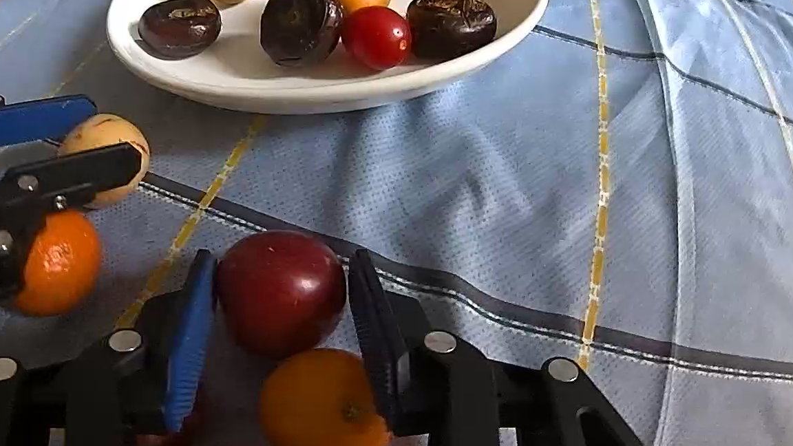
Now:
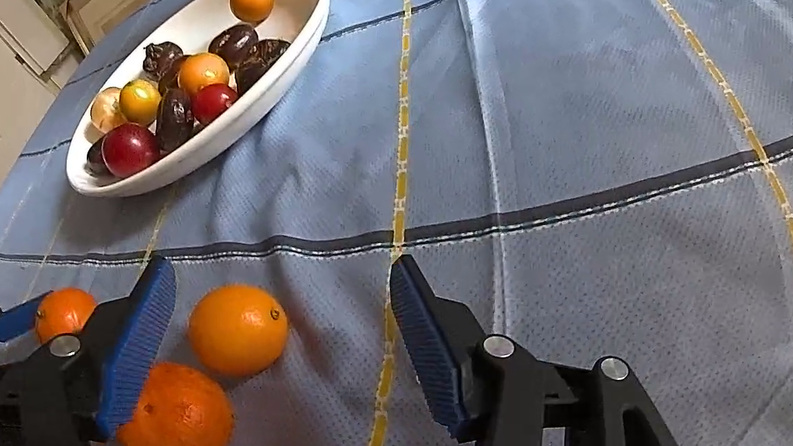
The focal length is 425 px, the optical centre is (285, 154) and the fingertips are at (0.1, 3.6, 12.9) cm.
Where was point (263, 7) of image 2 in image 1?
out of view
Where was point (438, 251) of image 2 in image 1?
[621, 365]
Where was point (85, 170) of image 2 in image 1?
[130, 31]
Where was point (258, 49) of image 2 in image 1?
out of view
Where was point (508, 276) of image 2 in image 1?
[670, 413]
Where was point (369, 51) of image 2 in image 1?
[562, 68]
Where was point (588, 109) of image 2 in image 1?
[750, 265]
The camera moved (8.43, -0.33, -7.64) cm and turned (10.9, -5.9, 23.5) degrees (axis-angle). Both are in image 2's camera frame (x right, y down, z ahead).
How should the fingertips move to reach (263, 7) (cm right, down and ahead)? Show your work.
Match in image 1: out of view, so can't triangulate
Depth ~ 33.6 cm
Right of the camera ~ -1.8 cm
Down from the camera ~ -12.2 cm
From the fingertips = (right, down, depth) - fingertips = (-1.8, -12.2, 33.6) - (0.1, 3.6, 12.9) = (-1.9, -15.8, 20.7) cm
Is that point where the fingertips would close? no
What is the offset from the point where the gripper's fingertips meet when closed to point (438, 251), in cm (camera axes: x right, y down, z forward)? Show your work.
Match in image 1: (621, 365)
Lens distortion: too large to triangulate
Depth ~ 14.6 cm
Right of the camera ~ 5.6 cm
Down from the camera ~ 3.6 cm
From the fingertips = (right, down, depth) - fingertips = (5.6, 3.6, 14.6) - (0.1, 3.6, 12.9) = (5.5, 0.0, 1.7) cm
Is that point where the fingertips would close? no
